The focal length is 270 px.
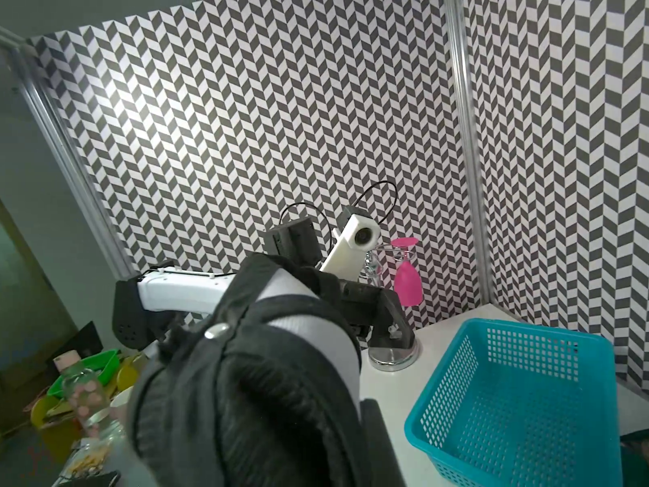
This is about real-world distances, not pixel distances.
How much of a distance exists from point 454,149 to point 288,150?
0.463 m

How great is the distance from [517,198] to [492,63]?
0.294 meters

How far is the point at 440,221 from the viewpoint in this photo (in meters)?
0.798

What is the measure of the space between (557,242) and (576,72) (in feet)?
0.977

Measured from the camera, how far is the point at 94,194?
67.7cm

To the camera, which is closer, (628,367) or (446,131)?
(628,367)

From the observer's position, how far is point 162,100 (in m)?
0.654

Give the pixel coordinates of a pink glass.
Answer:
(406, 283)

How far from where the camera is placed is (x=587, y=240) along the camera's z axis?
0.503m

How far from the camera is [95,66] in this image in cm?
62.8

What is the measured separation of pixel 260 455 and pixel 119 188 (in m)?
0.800

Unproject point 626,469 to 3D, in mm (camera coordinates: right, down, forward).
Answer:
(435, 304, 365)

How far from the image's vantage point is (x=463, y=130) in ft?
2.471

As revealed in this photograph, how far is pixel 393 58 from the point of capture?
700 mm

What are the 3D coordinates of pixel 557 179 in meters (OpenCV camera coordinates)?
(0.464, -0.118, 0.532)

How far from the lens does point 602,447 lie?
34.4 centimetres

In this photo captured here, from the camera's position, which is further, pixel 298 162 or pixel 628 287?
pixel 298 162

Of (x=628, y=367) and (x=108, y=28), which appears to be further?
(x=108, y=28)
